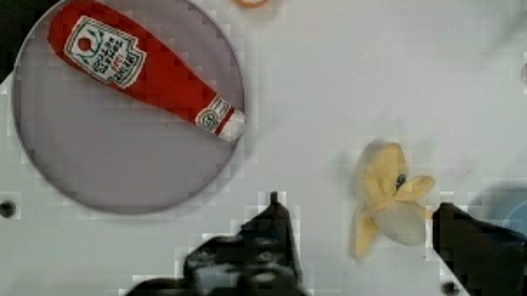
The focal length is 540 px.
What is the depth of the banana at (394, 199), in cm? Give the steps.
Actual size ≈ 10.6 cm
Opposite edges: (391, 238), (399, 145)
Size in pixels = √((399 - 391)² + (238 - 145)²) = 93 px
Depth = focal length · actual size / size in pixels = 540 · 10.6 / 93 = 61.5 cm
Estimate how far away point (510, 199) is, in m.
0.615
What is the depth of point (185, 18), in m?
0.605
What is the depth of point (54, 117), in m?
0.595
